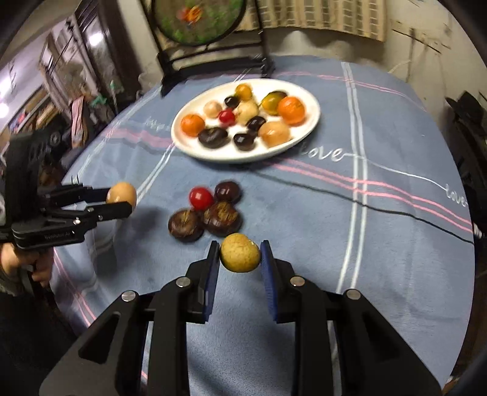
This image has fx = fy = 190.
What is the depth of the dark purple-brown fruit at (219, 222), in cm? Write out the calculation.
Actual size ≈ 3.8 cm
Edges: (209, 231), (235, 209)
Size in the image = √((235 − 209)² + (231 − 209)²) = 34 px
Depth = focal length × actual size / size in the image = 190 × 3.8 / 34 = 21.2 cm
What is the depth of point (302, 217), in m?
0.198
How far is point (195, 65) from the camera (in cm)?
48.1
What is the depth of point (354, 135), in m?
0.243
